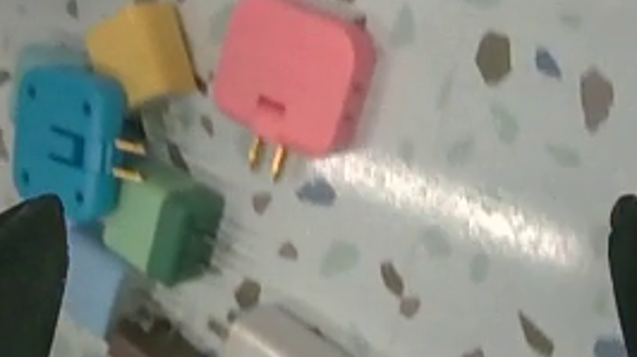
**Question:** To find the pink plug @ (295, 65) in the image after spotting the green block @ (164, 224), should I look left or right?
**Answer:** right

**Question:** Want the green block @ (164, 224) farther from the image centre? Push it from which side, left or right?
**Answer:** right

